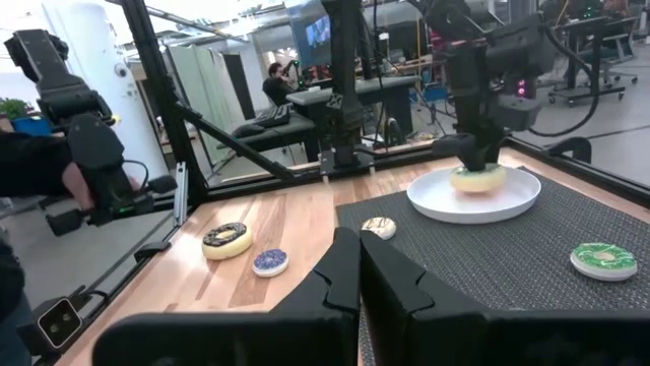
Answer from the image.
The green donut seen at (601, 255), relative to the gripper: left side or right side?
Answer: right
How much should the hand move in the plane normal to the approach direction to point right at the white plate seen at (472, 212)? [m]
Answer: It's 0.182 metres right and 0.135 metres down in the gripper's frame.
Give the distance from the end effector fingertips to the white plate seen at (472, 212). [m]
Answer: I'd put it at 0.382 metres.
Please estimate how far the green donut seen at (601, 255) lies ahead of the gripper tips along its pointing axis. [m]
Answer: Approx. 0.184 metres.
